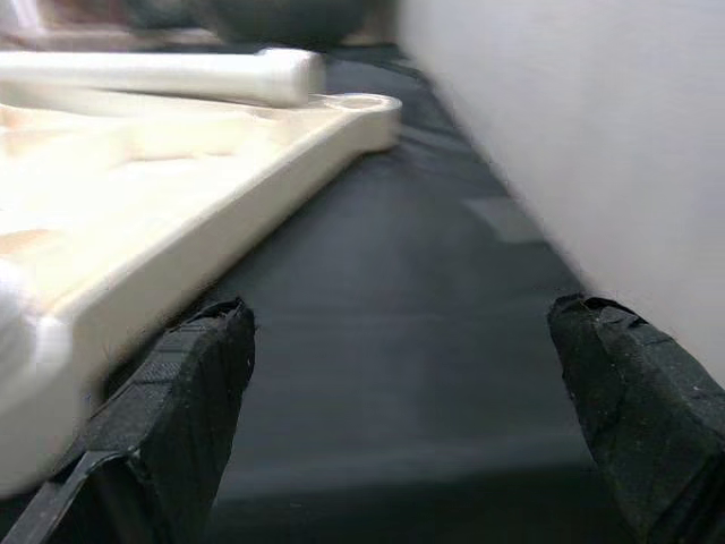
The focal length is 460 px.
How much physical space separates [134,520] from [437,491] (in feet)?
0.407

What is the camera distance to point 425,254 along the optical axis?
266 mm

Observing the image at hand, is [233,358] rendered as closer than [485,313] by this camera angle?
Yes

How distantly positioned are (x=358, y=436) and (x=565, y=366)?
0.098 metres

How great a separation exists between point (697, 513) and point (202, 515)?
0.074 m

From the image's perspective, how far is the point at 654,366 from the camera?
0.232 feet

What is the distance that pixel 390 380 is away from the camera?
0.625 ft

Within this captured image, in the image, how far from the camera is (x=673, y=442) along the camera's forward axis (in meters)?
0.065

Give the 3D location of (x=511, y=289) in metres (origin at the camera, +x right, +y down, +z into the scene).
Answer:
(0.078, 0.012, 0.241)

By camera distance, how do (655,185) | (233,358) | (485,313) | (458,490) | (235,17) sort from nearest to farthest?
(233,358) < (458,490) < (485,313) < (655,185) < (235,17)

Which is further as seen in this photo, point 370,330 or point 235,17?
point 235,17

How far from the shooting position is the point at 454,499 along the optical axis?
6.39 inches

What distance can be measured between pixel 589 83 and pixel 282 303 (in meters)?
0.318

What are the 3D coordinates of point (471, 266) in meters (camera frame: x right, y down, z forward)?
(0.061, 0.000, 0.256)

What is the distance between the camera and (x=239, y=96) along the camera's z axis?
1.476 ft

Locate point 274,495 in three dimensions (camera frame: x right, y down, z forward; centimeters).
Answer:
(-3.1, 7.9, 15.7)

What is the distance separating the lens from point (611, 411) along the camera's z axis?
0.260 ft

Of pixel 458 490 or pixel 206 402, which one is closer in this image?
pixel 206 402

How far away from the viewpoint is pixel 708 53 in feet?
0.878

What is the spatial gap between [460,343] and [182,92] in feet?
1.324

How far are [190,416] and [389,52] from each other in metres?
0.820

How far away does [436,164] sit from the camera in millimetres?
383

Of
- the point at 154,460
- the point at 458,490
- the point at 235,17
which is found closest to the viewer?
the point at 154,460
